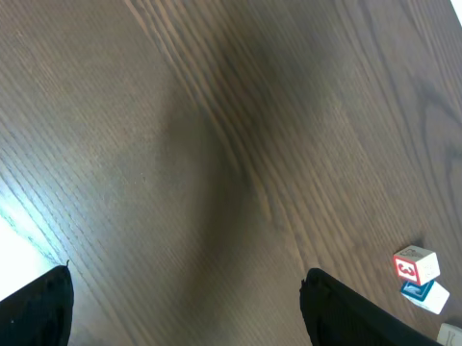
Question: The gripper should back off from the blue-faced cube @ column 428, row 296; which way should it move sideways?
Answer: left

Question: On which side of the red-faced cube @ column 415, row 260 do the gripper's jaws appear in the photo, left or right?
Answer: left

